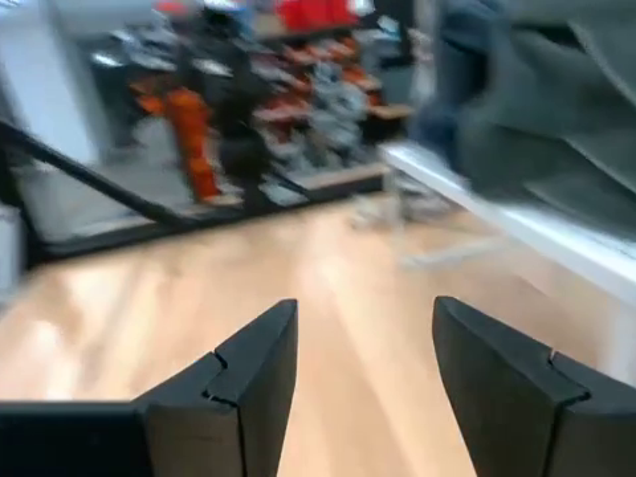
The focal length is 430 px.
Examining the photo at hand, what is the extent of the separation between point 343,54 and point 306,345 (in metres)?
2.147

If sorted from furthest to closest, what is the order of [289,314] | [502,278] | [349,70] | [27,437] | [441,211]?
[349,70] > [441,211] > [502,278] > [289,314] > [27,437]

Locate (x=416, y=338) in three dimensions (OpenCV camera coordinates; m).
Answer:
(0.087, 0.088, 0.375)

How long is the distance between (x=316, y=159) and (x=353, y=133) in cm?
26.1

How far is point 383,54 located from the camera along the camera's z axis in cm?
235.7

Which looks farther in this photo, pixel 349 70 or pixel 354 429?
pixel 349 70

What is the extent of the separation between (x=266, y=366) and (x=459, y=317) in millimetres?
43

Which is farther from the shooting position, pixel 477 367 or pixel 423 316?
pixel 423 316

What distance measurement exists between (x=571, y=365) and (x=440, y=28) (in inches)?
11.04

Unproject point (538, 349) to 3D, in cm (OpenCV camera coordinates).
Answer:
(3.9, 1.9, 7.4)

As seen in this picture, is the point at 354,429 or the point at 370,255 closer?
the point at 354,429

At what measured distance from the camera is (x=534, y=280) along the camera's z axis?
43.1 centimetres

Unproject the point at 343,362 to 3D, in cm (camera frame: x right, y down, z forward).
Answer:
(2.2, 10.6, 36.2)

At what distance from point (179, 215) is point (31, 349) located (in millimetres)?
317

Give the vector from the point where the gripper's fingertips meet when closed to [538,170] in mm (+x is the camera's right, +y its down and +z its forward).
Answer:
(110, -57, 123)

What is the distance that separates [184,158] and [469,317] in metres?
2.810

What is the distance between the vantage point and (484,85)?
0.952 ft

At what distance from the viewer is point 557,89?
8.49 inches

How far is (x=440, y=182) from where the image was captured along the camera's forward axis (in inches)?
13.03

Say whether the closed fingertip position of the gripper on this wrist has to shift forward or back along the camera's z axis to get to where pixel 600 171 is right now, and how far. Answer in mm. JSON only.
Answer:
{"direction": "forward", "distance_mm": 100}

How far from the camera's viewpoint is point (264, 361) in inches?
2.75

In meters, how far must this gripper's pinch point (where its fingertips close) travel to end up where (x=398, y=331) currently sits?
0.294

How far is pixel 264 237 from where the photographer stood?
2.167 ft

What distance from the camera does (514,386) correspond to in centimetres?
6.8

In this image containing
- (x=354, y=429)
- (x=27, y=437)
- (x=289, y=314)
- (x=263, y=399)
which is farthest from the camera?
(x=354, y=429)

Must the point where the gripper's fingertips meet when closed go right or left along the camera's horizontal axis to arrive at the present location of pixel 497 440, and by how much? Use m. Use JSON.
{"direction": "right", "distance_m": 0.020}

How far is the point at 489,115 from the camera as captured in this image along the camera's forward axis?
24.1 cm
